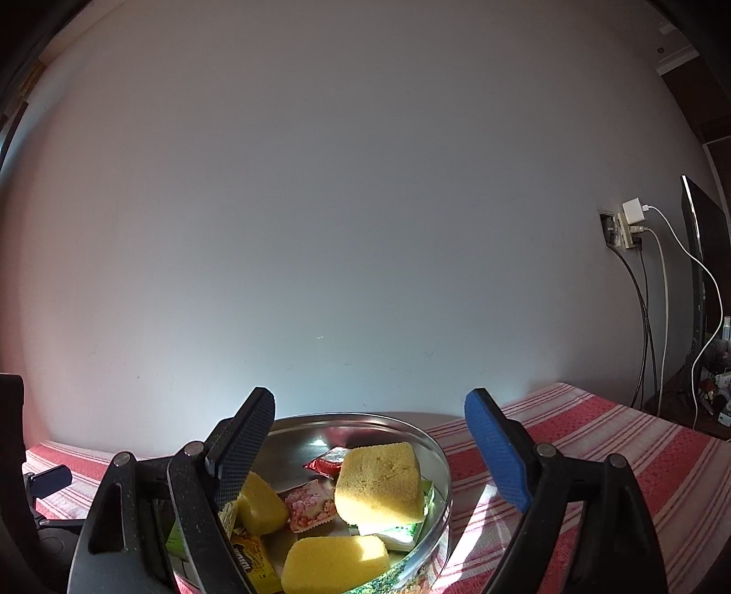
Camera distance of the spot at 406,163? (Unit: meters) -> About 0.322m
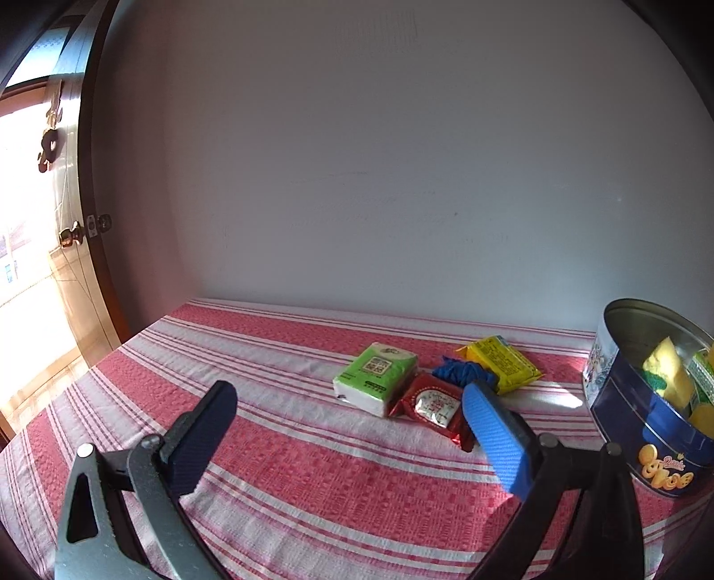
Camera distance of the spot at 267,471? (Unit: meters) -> About 0.181m
